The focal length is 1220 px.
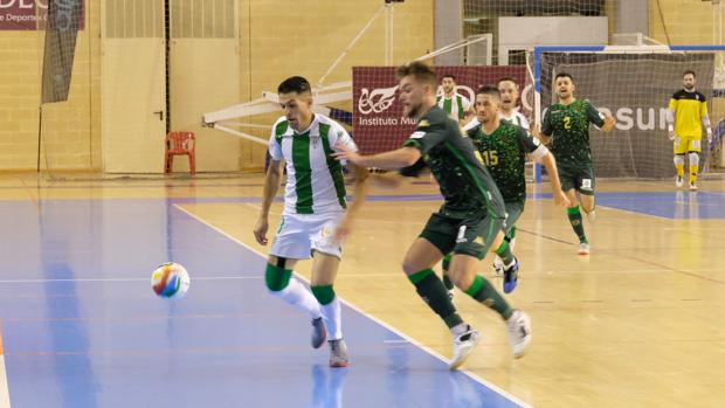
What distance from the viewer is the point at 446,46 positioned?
3028cm

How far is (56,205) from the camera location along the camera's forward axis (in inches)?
817

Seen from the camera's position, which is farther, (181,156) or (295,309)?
(181,156)

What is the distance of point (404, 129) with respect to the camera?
26375 mm

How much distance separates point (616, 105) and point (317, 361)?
64.4ft

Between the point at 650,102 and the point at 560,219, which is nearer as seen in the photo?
the point at 560,219

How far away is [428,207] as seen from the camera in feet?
65.9

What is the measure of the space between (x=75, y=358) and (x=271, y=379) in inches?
57.9

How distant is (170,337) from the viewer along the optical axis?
28.8 ft

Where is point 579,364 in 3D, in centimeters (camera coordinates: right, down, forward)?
(138, 102, 776)

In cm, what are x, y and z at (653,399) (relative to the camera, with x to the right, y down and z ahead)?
(161, 108, 679)

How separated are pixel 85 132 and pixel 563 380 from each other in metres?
24.3

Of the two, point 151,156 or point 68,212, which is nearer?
point 68,212

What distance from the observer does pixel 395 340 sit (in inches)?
338

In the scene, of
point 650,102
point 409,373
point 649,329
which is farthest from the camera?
point 650,102

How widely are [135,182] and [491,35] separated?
9.03 meters

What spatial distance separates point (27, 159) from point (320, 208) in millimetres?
23538

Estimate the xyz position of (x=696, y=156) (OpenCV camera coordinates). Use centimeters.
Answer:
(636, -91, 2328)

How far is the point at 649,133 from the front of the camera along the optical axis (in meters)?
26.4

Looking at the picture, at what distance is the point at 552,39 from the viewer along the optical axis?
101 ft

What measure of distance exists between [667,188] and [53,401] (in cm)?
1892

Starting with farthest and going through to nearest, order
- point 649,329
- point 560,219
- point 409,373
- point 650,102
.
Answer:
point 650,102, point 560,219, point 649,329, point 409,373

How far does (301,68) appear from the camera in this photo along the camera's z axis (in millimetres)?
30625
